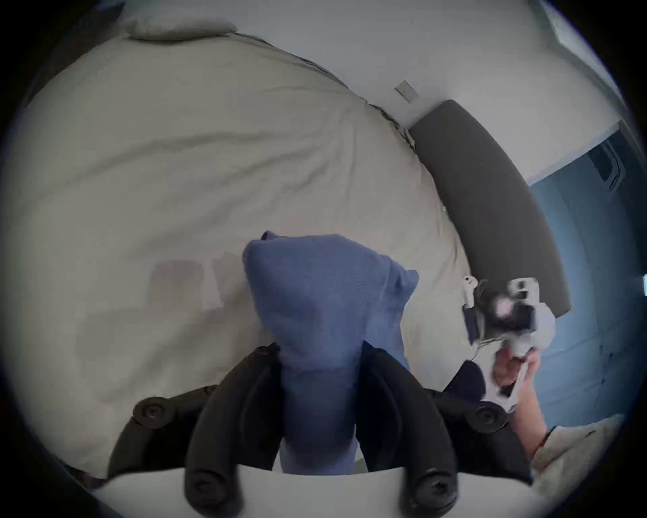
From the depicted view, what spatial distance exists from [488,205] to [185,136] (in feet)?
3.801

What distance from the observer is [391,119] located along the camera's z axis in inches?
43.03

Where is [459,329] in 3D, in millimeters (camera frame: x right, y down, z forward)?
(433, 223, 488)

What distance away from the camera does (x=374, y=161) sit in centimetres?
47.8

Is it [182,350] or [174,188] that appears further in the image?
[174,188]

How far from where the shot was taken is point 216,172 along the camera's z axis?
18.9 centimetres

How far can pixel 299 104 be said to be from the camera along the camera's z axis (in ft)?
1.230

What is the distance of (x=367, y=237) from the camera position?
0.318 metres

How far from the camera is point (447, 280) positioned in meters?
0.521

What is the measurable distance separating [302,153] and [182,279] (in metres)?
0.271

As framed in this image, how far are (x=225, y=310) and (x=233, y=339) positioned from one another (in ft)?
0.091

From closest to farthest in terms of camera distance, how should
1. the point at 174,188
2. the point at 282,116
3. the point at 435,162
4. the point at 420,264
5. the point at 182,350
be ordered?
the point at 182,350, the point at 174,188, the point at 282,116, the point at 420,264, the point at 435,162

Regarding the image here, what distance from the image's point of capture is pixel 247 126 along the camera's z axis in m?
0.244

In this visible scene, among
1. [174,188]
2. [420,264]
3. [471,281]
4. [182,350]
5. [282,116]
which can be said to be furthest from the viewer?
[471,281]

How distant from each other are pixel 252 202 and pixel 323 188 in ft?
0.428

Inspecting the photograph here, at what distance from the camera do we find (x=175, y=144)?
16.1 centimetres

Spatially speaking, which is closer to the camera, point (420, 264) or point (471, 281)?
point (420, 264)

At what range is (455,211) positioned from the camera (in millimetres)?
877

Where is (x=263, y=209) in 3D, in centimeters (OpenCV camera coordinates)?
(-7.1, -6.0, 21.4)

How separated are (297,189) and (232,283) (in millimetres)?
161

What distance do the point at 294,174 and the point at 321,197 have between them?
0.055 metres

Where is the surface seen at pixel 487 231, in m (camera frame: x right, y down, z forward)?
(0.815, -0.143, 0.721)

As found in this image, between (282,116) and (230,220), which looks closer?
(230,220)
